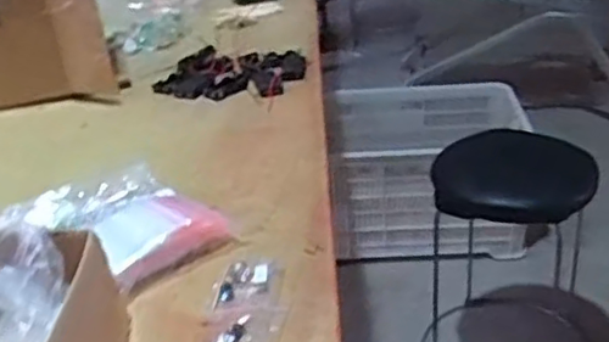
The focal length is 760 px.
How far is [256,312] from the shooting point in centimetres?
60.6

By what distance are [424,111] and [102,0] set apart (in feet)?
3.48

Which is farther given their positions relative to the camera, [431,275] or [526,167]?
[431,275]

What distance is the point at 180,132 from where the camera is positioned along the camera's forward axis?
94.4 centimetres

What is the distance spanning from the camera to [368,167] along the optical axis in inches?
73.83

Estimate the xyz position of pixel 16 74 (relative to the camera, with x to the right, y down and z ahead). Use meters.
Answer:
(-0.381, -0.127, 1.044)

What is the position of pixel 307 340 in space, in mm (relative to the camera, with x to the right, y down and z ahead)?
(2, 128, 572)

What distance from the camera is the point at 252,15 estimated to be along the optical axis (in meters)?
1.35

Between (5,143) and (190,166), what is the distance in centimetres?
25.9

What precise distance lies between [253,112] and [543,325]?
1.03 m

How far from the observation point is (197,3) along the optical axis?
1.45 metres

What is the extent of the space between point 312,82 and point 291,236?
403 millimetres

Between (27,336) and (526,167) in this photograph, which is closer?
(27,336)

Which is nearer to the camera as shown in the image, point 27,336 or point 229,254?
point 27,336

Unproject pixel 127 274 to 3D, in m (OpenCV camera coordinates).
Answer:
(-0.153, 0.090, 0.667)

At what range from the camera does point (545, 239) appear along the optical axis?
1908mm

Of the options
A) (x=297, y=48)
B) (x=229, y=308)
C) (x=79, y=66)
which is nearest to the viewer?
(x=229, y=308)

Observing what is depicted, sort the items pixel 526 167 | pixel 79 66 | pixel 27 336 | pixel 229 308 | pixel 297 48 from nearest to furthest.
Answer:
1. pixel 27 336
2. pixel 229 308
3. pixel 79 66
4. pixel 297 48
5. pixel 526 167

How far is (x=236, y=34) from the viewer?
1.27 meters

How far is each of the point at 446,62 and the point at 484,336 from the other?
4.576 ft

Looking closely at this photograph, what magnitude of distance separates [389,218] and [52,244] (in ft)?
4.55

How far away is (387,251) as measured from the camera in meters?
1.94

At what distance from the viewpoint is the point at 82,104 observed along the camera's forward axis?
104.0cm
